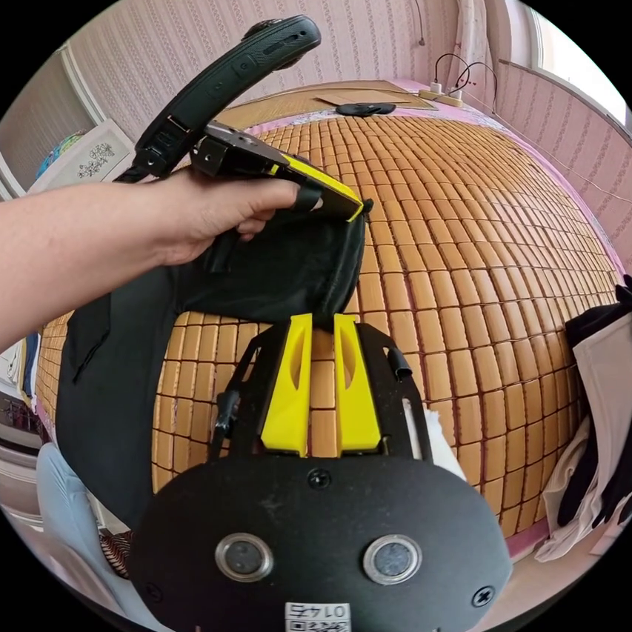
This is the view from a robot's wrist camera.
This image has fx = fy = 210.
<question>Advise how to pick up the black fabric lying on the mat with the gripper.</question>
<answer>Pinch a loose fold or edge and lift gently.</answer>
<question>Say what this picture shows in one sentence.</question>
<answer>A fisheye view over a black gripper with yellow jaws shows a hand holding a similar black and yellow device above a bed-like surface covered with a tan tiled mat and some dark cloth.</answer>
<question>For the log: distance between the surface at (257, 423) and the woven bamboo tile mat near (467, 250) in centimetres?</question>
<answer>25.1</answer>
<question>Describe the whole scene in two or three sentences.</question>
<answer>The photo shows a room with pink patterned wallpaper and a window at the upper right, where a broad surface is covered by a mat of tan tiles. Black fabric lies on the left of the mat, and black and pale clothing hangs at the right edge. A gripper with yellow jaws points forward from the bottom, while a hand reaches in from the left holding another black and yellow device.</answer>
